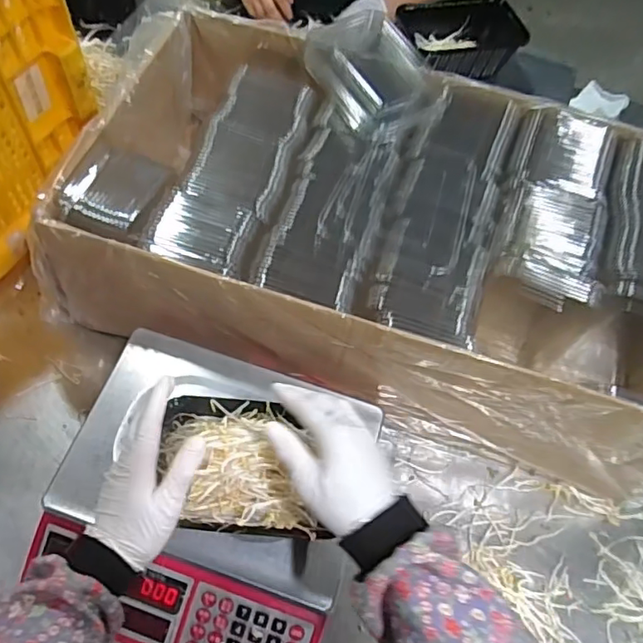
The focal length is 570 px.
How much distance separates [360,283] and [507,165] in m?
0.272

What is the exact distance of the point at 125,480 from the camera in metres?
0.419

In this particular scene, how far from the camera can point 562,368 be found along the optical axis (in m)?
0.789

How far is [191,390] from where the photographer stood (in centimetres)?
59.9

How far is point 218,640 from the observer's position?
516mm

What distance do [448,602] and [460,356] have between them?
25.5cm

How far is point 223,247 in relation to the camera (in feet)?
1.986

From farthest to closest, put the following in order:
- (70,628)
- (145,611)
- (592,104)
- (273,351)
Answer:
(592,104) > (273,351) > (145,611) > (70,628)

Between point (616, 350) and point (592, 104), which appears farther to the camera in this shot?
point (592, 104)

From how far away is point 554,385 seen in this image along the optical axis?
22.21 inches

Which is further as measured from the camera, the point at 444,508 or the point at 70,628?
the point at 444,508

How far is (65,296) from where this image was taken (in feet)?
2.220

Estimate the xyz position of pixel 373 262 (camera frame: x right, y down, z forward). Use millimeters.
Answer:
(53, -61, 630)

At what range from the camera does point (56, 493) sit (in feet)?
1.706

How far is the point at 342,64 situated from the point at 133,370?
1.555 ft

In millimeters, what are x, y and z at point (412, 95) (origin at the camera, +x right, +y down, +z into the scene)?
(106, -271, 735)

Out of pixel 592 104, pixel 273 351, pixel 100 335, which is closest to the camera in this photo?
pixel 273 351

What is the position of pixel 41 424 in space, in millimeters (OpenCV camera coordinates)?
(-346, 128, 656)

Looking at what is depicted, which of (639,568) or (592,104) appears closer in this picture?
(639,568)

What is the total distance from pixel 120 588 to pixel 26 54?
593mm

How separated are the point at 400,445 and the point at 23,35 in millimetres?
640

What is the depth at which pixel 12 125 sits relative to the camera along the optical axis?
2.197ft

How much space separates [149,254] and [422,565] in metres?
0.392
